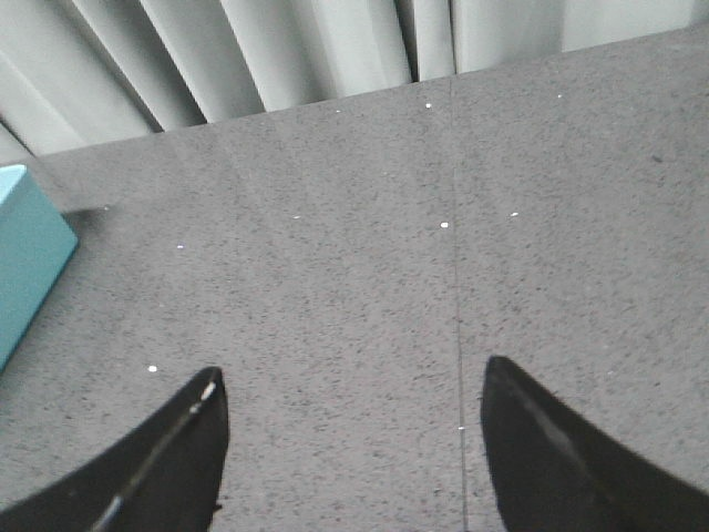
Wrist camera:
Input: Point to the blue box. Answer "n/a" if you can't see it.
Output: (x=28, y=261)
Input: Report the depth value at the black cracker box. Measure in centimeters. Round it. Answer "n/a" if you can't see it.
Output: n/a
